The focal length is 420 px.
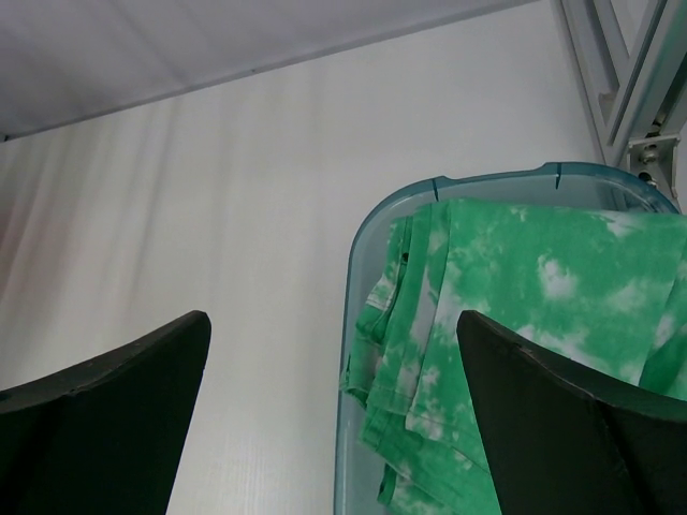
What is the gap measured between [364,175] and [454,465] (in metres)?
0.320

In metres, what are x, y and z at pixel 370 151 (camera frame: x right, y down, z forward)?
(0.033, -0.133, 0.510)

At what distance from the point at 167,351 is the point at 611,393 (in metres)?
0.103

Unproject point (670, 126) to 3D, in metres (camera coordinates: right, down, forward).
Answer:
(0.248, -0.103, 0.316)

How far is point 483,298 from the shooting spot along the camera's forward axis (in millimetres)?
328

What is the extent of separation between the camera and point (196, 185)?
58.6 cm

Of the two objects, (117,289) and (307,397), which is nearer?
(307,397)

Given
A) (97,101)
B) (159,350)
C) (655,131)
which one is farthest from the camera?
(97,101)

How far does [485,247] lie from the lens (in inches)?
13.01

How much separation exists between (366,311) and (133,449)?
0.246 metres

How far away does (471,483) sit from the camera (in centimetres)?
31.3

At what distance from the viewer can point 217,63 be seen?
2.166 feet

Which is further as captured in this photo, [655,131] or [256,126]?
[256,126]

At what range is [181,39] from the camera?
24.46 inches

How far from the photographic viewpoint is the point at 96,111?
75.6cm

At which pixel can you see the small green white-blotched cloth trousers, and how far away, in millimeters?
(515, 290), 306 millimeters

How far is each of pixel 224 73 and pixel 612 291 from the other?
631 millimetres

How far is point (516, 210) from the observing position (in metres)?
0.324

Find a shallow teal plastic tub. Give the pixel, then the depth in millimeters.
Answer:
[353,247], 373 millimeters
